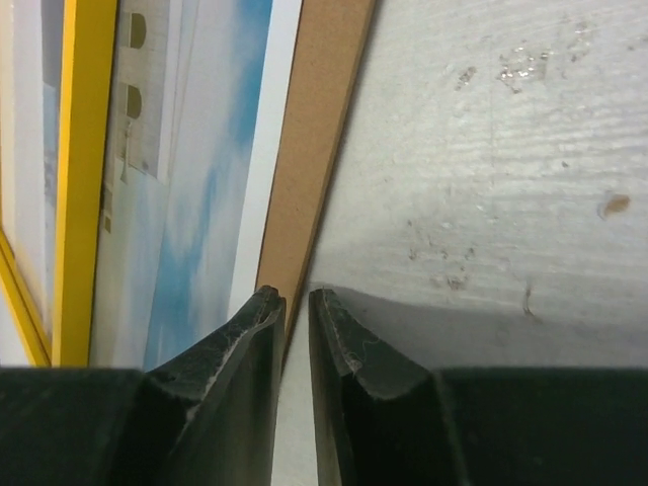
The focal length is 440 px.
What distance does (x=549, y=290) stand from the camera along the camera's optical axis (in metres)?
0.10

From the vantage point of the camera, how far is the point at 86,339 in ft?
1.04

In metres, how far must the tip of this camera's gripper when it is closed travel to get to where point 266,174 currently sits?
0.04

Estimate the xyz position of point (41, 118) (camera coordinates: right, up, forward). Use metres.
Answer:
(-0.238, 0.104, 0.356)

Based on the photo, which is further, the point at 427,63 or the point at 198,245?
the point at 198,245

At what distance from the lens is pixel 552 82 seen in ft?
0.32

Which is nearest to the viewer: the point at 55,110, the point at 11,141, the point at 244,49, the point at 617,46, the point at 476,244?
the point at 617,46

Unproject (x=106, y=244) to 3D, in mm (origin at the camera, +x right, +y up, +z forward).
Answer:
(-139, -1, 275)

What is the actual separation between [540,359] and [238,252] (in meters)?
0.11

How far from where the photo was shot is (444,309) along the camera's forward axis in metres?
0.12

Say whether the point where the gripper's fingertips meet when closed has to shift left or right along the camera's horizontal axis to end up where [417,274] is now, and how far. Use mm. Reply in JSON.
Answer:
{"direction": "right", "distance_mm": 36}

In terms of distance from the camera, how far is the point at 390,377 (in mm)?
75

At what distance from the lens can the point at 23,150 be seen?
0.41 m

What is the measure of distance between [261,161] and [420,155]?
6.3 centimetres

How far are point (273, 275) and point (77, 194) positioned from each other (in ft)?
0.55

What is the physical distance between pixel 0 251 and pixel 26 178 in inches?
5.80

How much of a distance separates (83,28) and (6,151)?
0.33 meters

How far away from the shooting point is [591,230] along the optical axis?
9.5 cm

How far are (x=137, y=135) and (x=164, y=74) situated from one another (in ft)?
0.14

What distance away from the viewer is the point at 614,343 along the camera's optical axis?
9.5cm

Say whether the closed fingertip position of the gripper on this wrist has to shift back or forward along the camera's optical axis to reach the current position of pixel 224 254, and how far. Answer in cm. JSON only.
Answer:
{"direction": "forward", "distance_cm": 3.5}

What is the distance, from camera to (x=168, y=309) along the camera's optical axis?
0.23 metres

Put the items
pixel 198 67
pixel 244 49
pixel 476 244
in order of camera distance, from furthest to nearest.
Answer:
pixel 198 67, pixel 244 49, pixel 476 244

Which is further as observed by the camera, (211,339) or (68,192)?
(68,192)

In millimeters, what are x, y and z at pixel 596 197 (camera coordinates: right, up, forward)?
(57, 9, 94)

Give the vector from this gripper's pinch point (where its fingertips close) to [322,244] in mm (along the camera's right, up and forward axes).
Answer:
(9, 18, 1)

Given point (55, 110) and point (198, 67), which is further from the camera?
point (55, 110)
